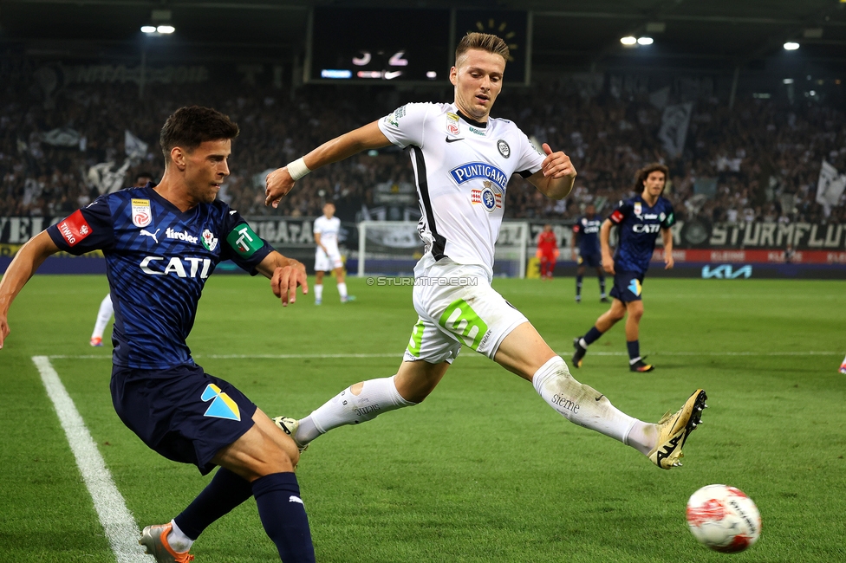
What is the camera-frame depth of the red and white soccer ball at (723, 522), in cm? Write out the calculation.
Edges: (686, 517), (760, 517)
Real size parallel to the image plane ≈ 30.9 cm
Apparent size = 760 - 686 = 74 px
Focal length ≈ 880 px
Depth = focal length * real size / apparent size = 880 * 30.9 / 74 = 367.5 cm
